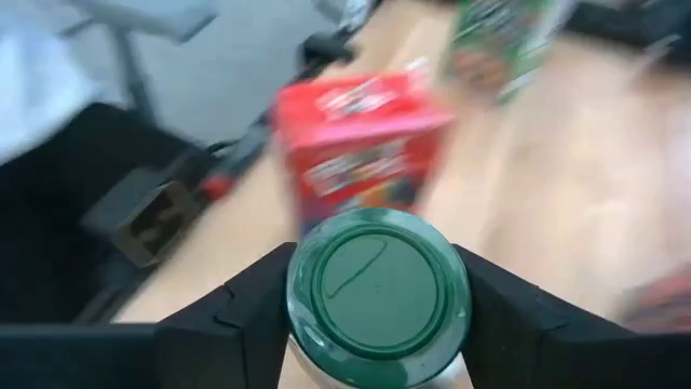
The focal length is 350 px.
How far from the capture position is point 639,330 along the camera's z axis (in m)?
0.220

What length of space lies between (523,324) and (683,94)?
46.0 cm

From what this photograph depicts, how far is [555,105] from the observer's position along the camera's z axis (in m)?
0.345

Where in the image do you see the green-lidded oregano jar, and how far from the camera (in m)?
(378, 283), 0.083 m

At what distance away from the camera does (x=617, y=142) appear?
1.048 ft

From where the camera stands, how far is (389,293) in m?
0.082

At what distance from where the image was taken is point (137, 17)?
0.515m

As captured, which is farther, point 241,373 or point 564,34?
point 564,34

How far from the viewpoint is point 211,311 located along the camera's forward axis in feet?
0.210

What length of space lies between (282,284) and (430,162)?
11.4 centimetres

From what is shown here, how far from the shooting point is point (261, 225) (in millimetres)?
256

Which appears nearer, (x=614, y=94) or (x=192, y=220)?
(x=192, y=220)

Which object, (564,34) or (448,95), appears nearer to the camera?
(448,95)

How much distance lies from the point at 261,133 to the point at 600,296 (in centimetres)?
27.6

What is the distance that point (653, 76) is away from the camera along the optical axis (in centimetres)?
37.9

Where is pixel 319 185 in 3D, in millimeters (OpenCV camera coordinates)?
(-11, -5, 166)

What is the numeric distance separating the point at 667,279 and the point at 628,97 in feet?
0.704

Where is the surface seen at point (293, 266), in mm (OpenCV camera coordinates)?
(-12, 17, 87)
